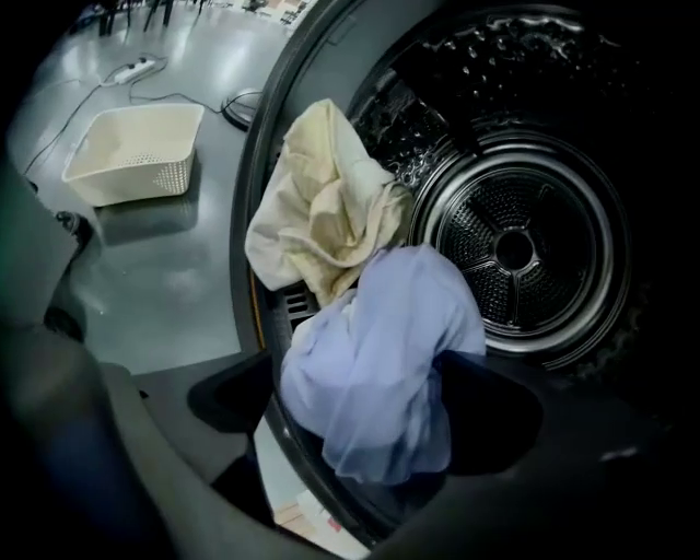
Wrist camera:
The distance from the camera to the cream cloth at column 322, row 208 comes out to 106mm.
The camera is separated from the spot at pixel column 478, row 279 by 370mm.
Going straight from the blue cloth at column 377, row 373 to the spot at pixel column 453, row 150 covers 493mm.
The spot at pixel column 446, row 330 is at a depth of 70mm.
